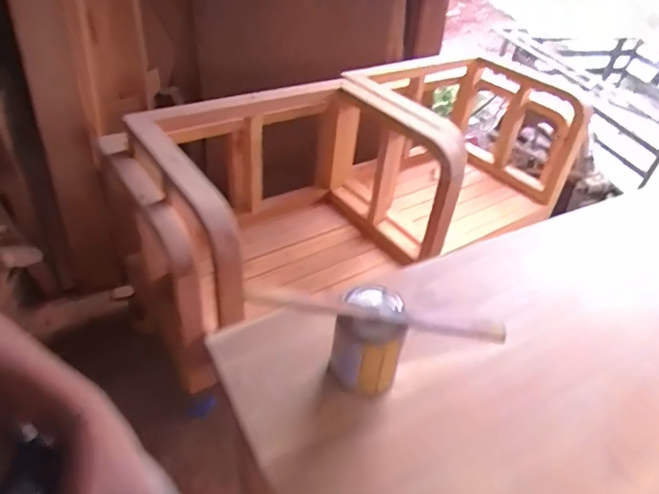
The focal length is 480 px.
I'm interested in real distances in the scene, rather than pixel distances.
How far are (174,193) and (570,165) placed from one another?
62.87 inches

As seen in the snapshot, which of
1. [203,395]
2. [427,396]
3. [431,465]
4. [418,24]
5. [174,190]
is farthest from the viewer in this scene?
[418,24]

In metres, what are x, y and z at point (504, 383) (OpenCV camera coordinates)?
(0.278, 0.216, 0.768)

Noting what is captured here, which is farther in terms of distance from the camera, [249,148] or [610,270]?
[249,148]

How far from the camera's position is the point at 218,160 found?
1711mm

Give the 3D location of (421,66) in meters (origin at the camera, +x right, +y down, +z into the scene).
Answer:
(0.387, -0.756, 2.025)

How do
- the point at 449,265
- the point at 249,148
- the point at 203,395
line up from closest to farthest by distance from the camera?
the point at 449,265 → the point at 203,395 → the point at 249,148

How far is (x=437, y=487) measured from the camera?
2.056ft

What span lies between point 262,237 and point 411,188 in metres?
0.865

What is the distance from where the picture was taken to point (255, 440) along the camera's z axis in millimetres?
659

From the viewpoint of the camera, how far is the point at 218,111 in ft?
4.803

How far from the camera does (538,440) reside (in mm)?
698

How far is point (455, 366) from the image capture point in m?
0.779

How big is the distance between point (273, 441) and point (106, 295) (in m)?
1.421

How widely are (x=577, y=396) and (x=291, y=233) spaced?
116.2cm

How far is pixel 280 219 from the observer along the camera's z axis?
180.6 cm

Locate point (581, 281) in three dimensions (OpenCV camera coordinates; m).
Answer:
(0.520, 0.071, 0.997)

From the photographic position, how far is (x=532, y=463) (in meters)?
0.665

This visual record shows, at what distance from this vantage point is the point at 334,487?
0.623 m

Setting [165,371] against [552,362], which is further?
[165,371]

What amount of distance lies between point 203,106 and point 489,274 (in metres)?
0.974

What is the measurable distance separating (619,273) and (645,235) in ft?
0.633

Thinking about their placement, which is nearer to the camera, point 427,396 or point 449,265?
point 427,396
